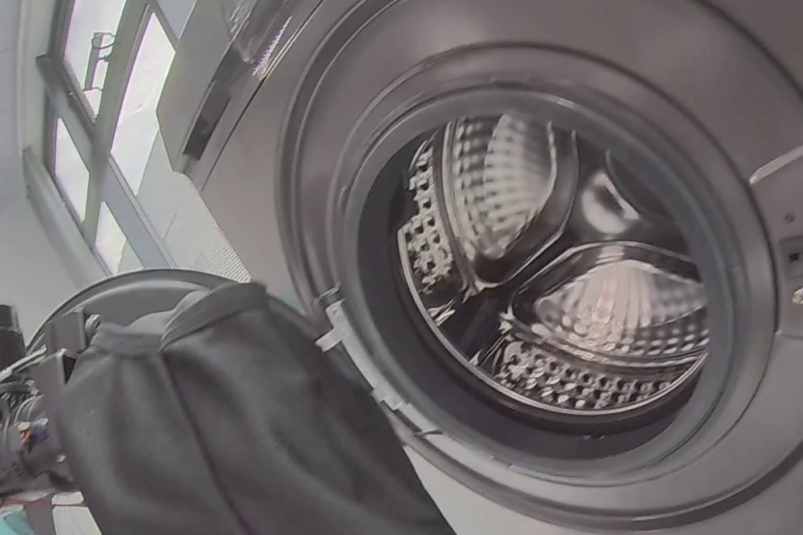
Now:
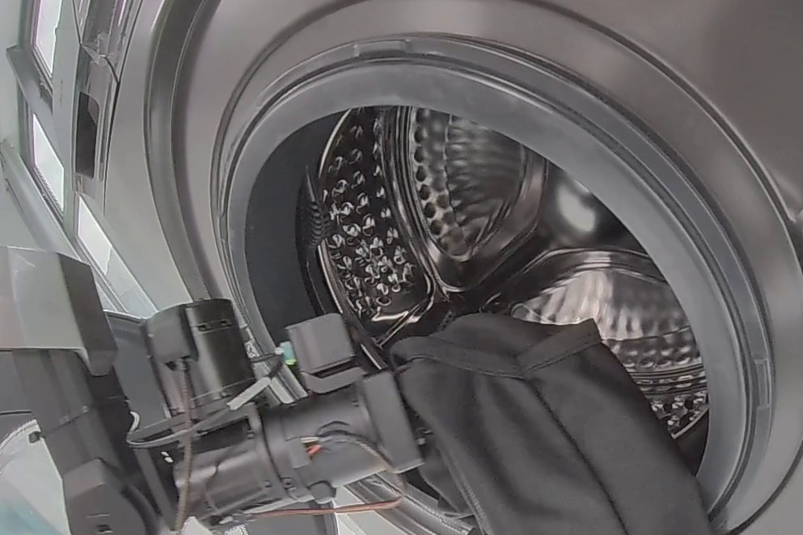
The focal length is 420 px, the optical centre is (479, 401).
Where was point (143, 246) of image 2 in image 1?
[229, 223]
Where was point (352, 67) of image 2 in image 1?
[467, 83]
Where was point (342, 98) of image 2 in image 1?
[457, 103]
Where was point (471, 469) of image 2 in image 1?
moved
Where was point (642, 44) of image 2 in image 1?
[651, 80]
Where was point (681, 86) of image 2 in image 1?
[673, 103]
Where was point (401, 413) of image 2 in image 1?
moved
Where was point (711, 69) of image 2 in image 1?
[689, 93]
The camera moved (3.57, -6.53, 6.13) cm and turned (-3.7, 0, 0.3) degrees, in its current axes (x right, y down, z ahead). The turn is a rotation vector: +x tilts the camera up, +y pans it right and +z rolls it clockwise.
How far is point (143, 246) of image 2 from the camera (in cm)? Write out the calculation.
Same point in image 1: (229, 223)
Lens distortion: too large to triangulate
Depth by eye ≈ 28.0 cm
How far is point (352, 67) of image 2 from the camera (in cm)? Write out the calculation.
Same point in image 1: (467, 83)
Lens distortion: too large to triangulate
Depth by eye ≈ 11.6 cm
